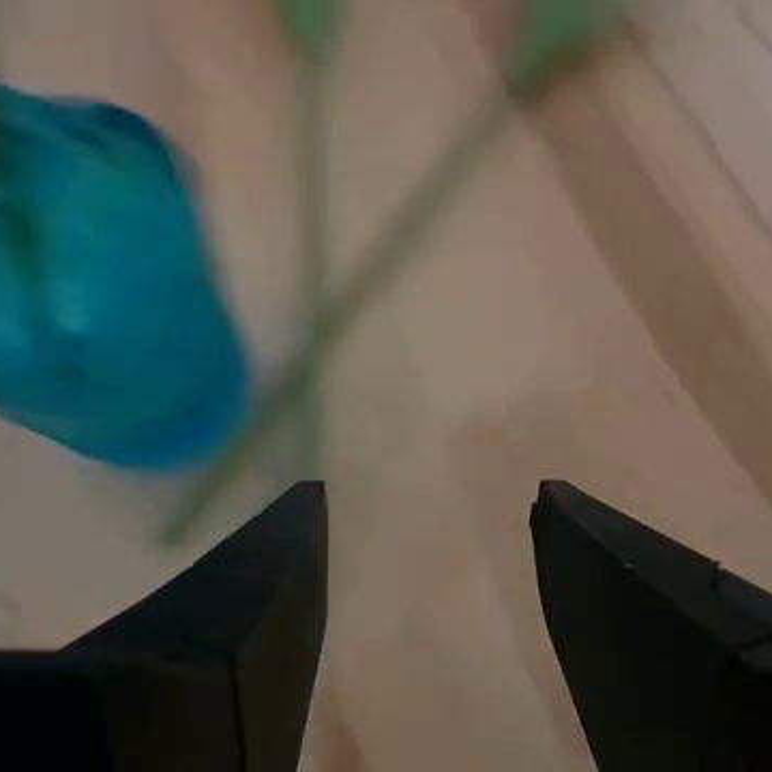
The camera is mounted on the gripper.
If the blue vase were spun around to face directly toward the green leaf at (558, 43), which side of the picture would it be facing, left or right?
right

If a radar at the camera scanned the scene, which of the green leaf or the blue vase would give the longer echo delay?
the green leaf

Assuming the lens faces south, is the blue vase east or west of the green leaf?
east

